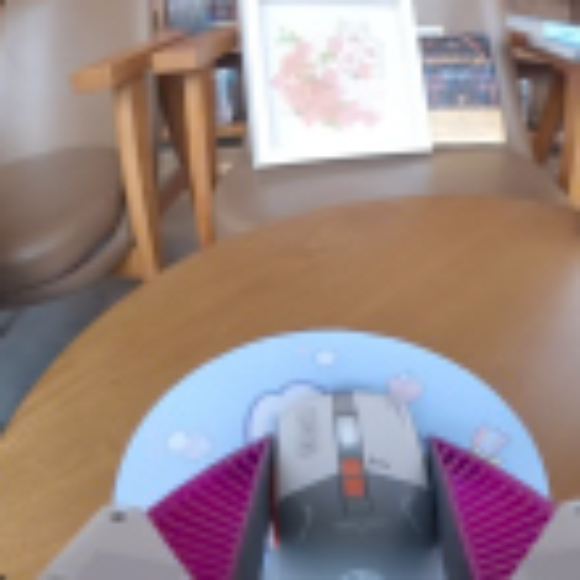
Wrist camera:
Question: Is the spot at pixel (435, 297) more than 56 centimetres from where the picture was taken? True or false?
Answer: False

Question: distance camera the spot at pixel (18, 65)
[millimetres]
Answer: 805 millimetres

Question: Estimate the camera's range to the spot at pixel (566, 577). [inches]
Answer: 2.6 inches

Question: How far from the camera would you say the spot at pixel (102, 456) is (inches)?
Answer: 8.4 inches

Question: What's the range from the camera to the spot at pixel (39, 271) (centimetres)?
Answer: 58.2 centimetres

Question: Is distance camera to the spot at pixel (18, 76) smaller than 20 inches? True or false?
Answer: False

